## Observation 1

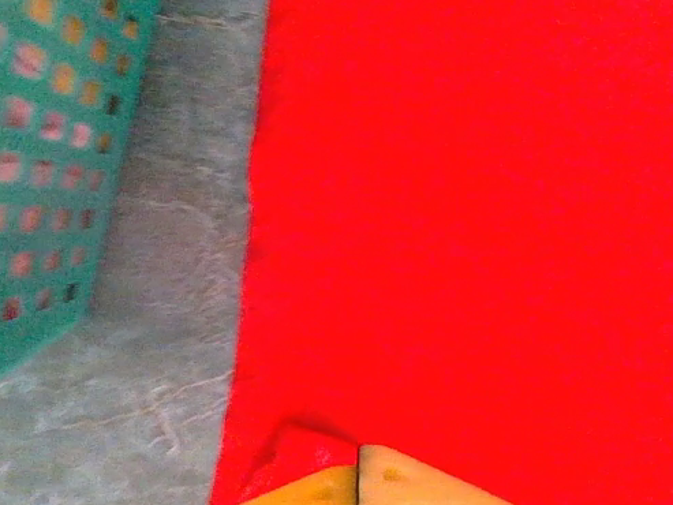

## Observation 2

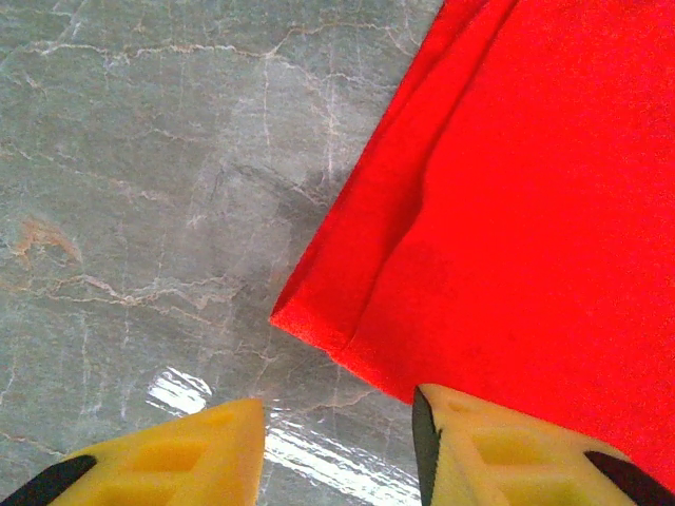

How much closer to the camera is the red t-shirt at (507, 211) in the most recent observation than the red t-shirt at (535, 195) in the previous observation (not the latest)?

23 millimeters.

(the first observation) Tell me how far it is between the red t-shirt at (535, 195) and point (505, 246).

16 millimeters.

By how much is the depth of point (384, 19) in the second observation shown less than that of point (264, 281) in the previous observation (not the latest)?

43 millimeters.

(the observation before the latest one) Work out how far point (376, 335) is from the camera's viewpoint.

153 millimeters.

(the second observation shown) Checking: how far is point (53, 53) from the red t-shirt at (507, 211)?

138 millimeters.

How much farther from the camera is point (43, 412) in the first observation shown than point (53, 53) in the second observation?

60 millimeters.

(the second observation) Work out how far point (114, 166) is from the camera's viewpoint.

120 millimeters.

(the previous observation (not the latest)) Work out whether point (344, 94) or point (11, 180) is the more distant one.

Point (344, 94).

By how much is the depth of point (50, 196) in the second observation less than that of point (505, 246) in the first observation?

26 millimeters.

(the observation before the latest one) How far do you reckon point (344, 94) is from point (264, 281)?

59 millimeters.

